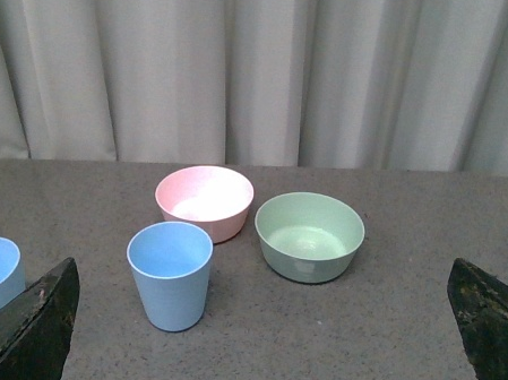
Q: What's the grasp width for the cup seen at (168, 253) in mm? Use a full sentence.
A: The real width of the cup seen at (168, 253) is roughly 65 mm.
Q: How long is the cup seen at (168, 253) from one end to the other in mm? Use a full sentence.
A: The estimated length of the cup seen at (168, 253) is 101 mm.
